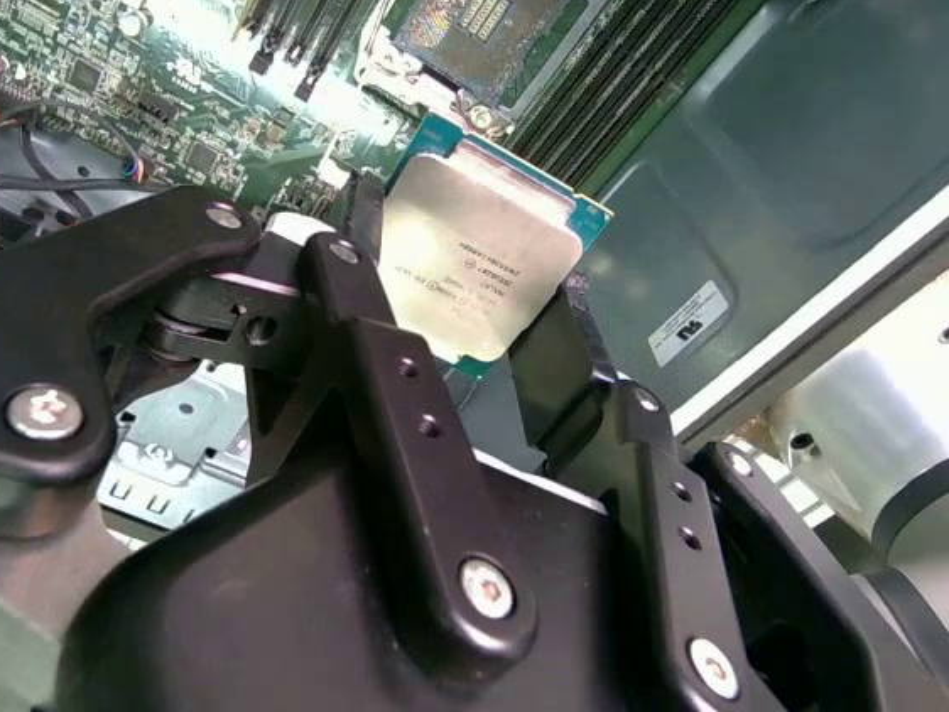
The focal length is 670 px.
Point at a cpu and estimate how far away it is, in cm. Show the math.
Pixel: (485, 248)
Edge pixels: (384, 200), (549, 298)
Size in the image = sqrt((549 - 384)**2 + (298 - 200)**2) = 192 px
Real size ~ 4.3 cm
Depth = focal length * real size / size in the image = 670 * 4.3 / 192 = 15.0 cm
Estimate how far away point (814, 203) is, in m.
0.194
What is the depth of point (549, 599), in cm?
7.4
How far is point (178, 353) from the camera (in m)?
0.101
